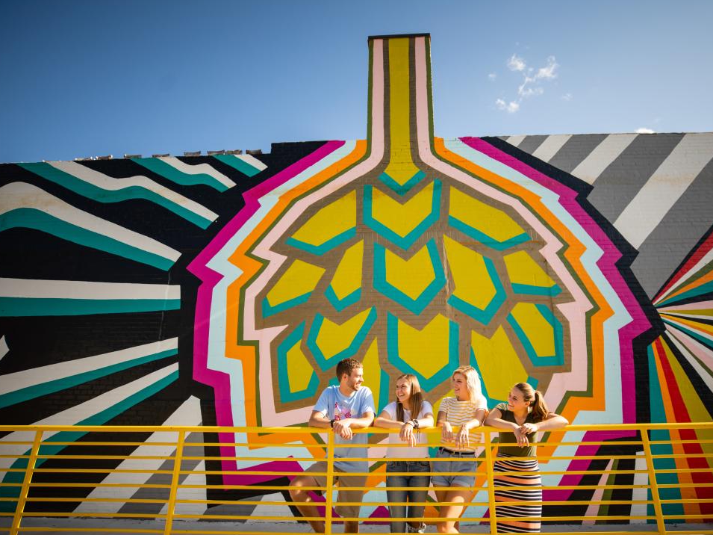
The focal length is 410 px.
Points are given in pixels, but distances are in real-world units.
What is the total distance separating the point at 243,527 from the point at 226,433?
1176 mm

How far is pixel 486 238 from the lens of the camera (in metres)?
5.98

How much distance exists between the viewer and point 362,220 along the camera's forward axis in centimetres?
626

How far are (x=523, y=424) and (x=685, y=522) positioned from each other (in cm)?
363

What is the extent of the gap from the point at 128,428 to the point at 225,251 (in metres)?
3.04

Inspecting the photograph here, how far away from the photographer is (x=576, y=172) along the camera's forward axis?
608cm

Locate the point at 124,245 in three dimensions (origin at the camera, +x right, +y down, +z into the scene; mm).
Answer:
(-3587, -345, 6645)

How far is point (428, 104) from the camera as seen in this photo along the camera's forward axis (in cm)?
650

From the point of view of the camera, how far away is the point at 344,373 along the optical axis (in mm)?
3821

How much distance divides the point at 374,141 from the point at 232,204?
2.46 metres

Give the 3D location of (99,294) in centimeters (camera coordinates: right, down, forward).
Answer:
(-386, 41, 649)

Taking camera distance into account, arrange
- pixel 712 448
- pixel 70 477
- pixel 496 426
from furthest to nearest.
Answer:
pixel 70 477 → pixel 712 448 → pixel 496 426

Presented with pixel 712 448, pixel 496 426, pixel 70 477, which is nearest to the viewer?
pixel 496 426

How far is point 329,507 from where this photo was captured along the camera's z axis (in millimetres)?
3279

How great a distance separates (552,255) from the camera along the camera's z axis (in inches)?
229

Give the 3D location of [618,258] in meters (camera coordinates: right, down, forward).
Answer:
(3.88, -0.14, 5.70)

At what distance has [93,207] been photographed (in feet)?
22.5

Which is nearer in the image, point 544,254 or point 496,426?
point 496,426

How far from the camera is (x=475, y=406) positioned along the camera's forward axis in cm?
352

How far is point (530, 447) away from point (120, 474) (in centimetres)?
545

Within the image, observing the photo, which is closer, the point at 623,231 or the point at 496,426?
the point at 496,426

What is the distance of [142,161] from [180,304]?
8.31 ft
